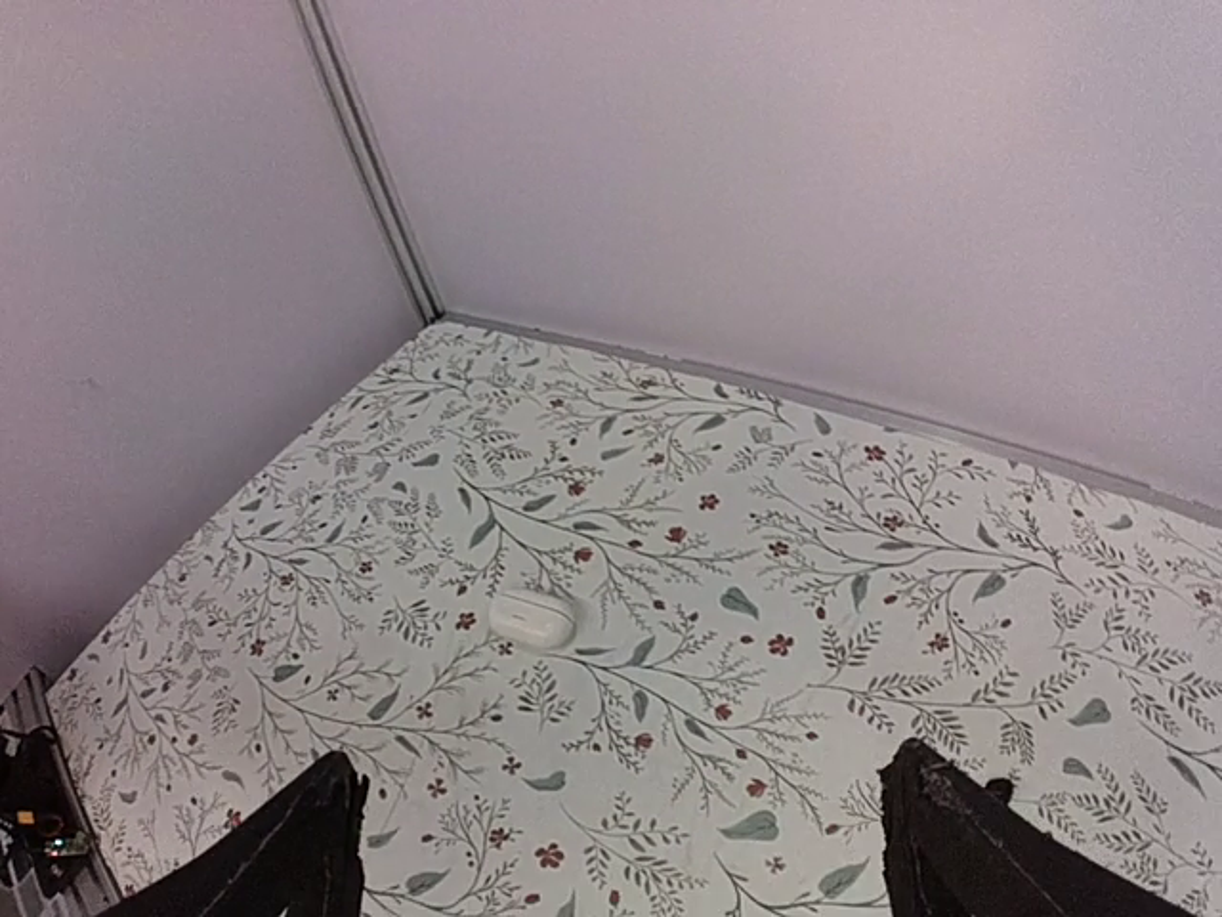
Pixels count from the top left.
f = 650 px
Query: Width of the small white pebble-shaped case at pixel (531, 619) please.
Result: approximately 0.038 metres
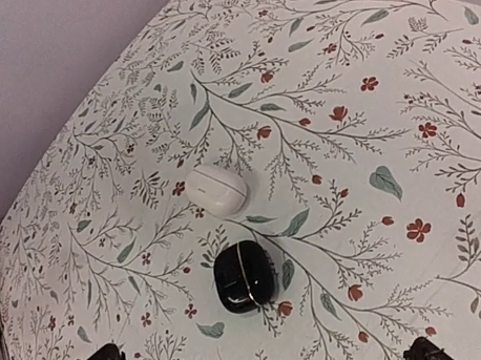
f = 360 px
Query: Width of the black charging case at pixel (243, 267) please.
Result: approximately 0.043 metres
